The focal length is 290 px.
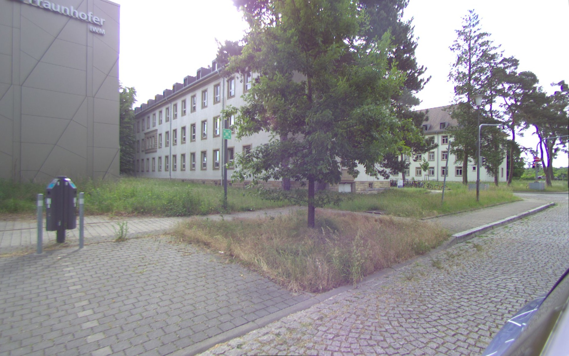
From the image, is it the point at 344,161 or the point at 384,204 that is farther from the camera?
the point at 384,204

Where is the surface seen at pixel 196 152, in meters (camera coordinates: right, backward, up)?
(-10.15, -35.43, 2.54)

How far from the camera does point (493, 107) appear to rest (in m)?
39.8

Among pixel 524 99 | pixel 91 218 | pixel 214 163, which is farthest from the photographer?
pixel 524 99

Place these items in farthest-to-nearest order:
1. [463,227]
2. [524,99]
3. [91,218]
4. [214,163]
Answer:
[524,99] > [214,163] > [91,218] > [463,227]

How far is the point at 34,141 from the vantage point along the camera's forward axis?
13438 mm

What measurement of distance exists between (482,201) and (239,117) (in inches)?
522

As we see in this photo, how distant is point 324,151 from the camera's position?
6.34 m

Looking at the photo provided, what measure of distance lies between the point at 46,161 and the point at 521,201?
25035 mm

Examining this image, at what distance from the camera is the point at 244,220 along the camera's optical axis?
8749 millimetres

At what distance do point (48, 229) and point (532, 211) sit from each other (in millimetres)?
17529

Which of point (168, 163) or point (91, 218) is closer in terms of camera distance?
point (91, 218)

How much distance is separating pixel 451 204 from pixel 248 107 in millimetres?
9639

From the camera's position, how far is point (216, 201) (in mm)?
11707

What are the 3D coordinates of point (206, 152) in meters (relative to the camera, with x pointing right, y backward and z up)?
(-8.43, -33.46, 2.38)

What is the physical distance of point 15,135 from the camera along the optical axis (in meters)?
13.0

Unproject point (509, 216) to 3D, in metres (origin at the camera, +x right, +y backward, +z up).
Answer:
(8.38, -10.79, -1.48)

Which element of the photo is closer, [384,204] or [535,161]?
[384,204]

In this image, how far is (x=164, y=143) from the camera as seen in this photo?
43.5 meters

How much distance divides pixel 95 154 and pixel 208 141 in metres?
18.3

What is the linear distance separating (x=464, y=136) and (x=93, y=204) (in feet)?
144

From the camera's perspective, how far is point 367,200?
12.6 m

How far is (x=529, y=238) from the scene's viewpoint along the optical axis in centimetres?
725
